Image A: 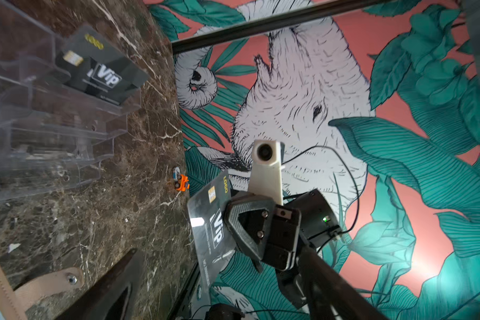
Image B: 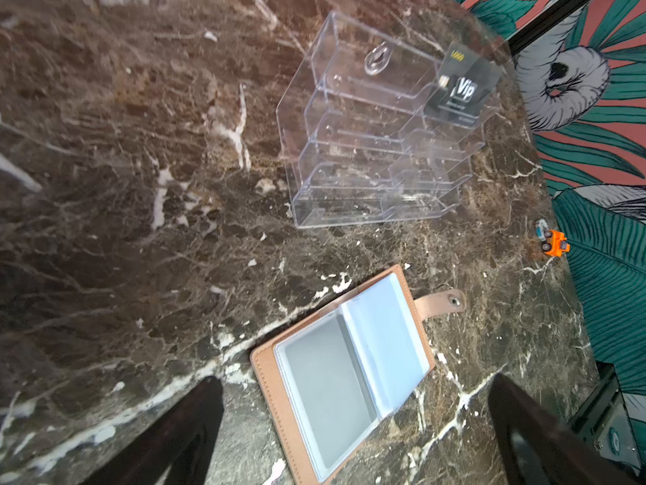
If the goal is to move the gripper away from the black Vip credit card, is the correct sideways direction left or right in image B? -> left
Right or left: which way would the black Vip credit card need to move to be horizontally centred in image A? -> right
